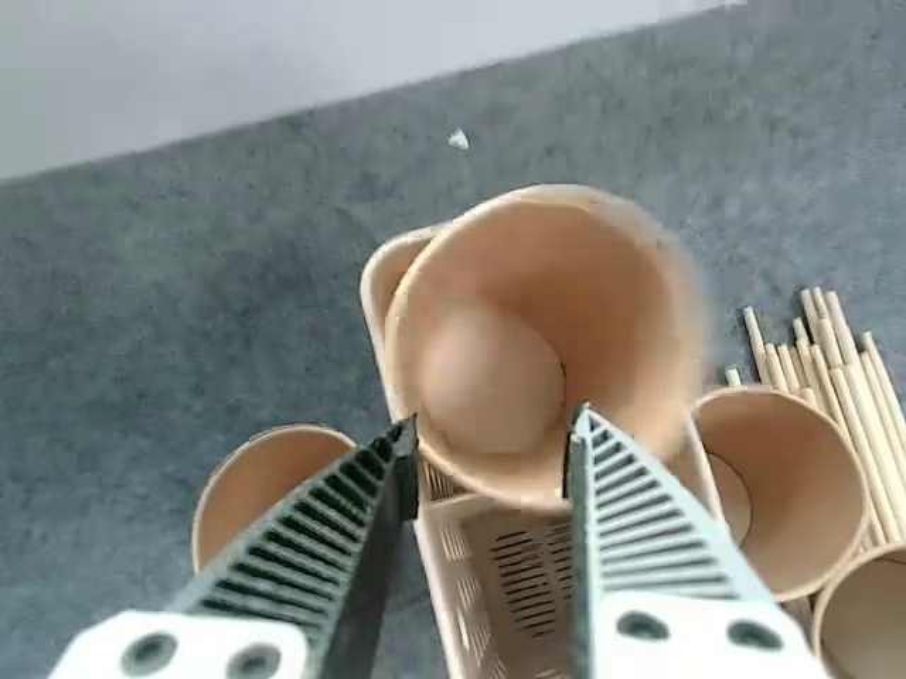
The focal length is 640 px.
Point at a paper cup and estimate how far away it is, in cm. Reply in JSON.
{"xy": [787, 474], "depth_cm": 27.3}
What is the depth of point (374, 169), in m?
0.363
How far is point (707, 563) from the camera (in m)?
0.088
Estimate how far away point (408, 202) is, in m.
0.355
